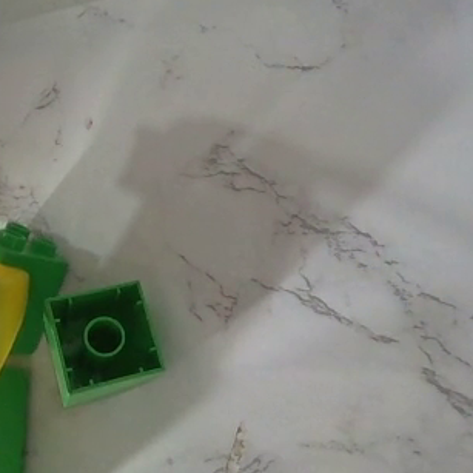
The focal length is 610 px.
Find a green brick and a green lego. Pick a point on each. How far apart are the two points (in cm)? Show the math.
Green brick: pixel (10, 245), depth ≈ 21.5 cm
Green lego: pixel (99, 330), depth ≈ 19.7 cm
Gap in the image plane ≈ 4.4 cm
Depth gap = 21.5 - 19.7 = 1.8 cm
Straight-line distance = sqrt(gap in the image plane^2 + depth gap^2) = sqrt(4.4^2 + 1.8^2) = 4.8 cm
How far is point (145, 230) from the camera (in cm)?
21.5
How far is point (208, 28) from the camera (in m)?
0.213
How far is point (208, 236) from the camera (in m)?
0.202
